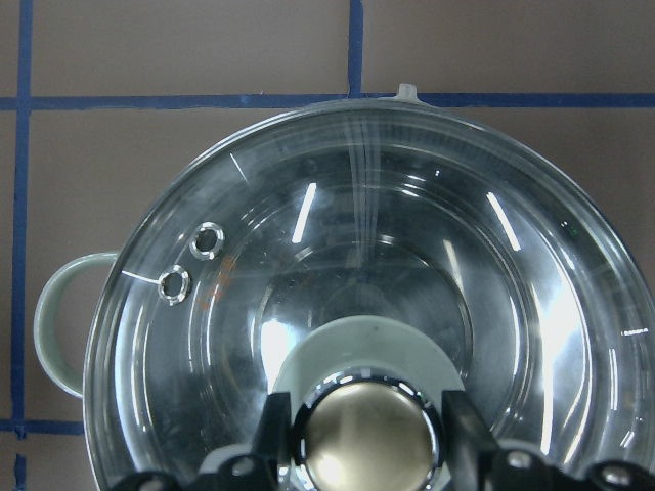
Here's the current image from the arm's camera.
> Relative to the camera, is the point at (112,159) nearer than the point at (198,273)? True or false?
False.
> Depth estimate for the point at (515,307), please.
The point at (515,307) is at a depth of 24.8 centimeters.
> How far is the point at (515,307) away from the point at (54,166)?
Measured in 3D, the distance from the point at (515,307) to the point at (54,166) is 32.7 centimeters.
> What's nearer the camera in this picture, the point at (54,166) or the point at (134,261)?
Of the point at (134,261) and the point at (54,166), the one nearer the lens is the point at (134,261).
> How far does the point at (588,51) lie from the point of view of this shot?
Relative to the camera, the point at (588,51) sits at a depth of 32.5 centimeters.
> Tell me how far into the scene the point at (426,261) sits, measured from the camera.
The point at (426,261) lies at roughly 26.4 centimeters from the camera.
